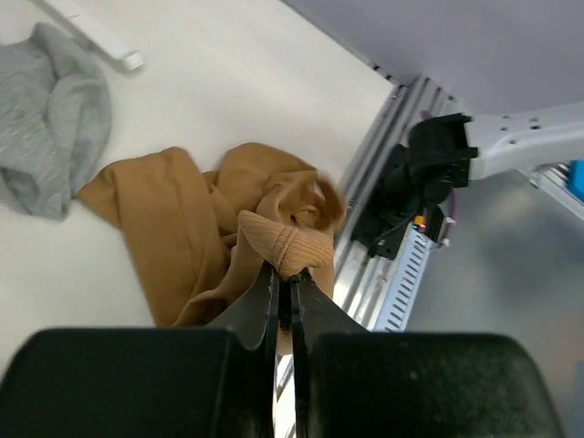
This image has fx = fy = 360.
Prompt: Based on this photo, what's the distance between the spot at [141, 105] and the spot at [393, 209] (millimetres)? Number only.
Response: 360

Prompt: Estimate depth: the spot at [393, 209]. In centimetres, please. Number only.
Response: 50.2

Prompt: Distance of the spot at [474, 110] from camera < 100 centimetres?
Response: Yes.

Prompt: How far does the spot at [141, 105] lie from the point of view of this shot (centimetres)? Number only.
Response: 44.1

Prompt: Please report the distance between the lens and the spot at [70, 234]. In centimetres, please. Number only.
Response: 35.5

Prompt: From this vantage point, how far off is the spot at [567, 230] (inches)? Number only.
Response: 26.5

